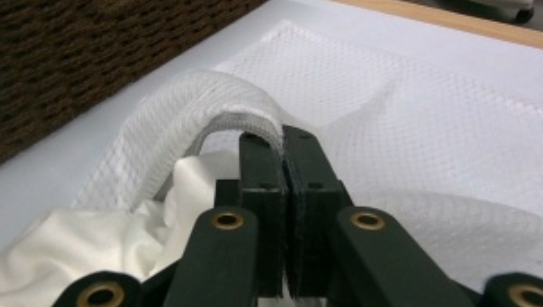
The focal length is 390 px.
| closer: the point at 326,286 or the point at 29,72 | the point at 326,286 |
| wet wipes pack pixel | no wet wipes pack in view |
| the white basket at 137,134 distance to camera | not visible |
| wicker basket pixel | 76,17 |
